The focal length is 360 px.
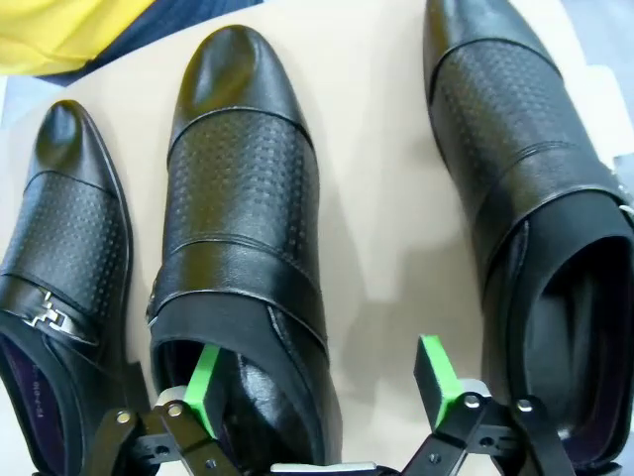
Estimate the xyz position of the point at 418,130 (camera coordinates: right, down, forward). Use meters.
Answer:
(0.058, -0.065, 0.193)

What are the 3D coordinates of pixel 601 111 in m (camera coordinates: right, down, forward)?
(0.187, -0.087, 0.170)

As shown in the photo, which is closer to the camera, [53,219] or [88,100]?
[53,219]

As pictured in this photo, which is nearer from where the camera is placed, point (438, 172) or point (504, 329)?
point (504, 329)

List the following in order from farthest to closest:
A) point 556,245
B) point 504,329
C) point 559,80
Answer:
point 559,80
point 504,329
point 556,245

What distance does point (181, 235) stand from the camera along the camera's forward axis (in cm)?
14.5

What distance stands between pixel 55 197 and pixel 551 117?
0.275 meters

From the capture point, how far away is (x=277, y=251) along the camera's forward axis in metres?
0.141

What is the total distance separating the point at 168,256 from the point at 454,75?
6.03 inches

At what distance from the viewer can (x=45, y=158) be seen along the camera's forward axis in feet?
0.666

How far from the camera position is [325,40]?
199mm

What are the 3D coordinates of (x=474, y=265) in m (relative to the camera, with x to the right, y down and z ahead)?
(0.089, 0.012, 0.190)

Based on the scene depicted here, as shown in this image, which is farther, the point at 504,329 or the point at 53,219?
the point at 53,219

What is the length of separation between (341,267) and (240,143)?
89mm

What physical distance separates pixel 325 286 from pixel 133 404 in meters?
0.156

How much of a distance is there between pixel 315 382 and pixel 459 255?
115 mm

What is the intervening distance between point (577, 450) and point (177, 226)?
8.19 inches

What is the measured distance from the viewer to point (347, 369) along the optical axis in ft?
0.675

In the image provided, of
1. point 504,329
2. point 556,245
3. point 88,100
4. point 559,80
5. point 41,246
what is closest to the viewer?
point 556,245

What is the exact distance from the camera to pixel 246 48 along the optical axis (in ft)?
0.585

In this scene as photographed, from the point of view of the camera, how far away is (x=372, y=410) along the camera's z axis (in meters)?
0.204

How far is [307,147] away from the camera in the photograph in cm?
17.8

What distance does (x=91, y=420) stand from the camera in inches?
6.54
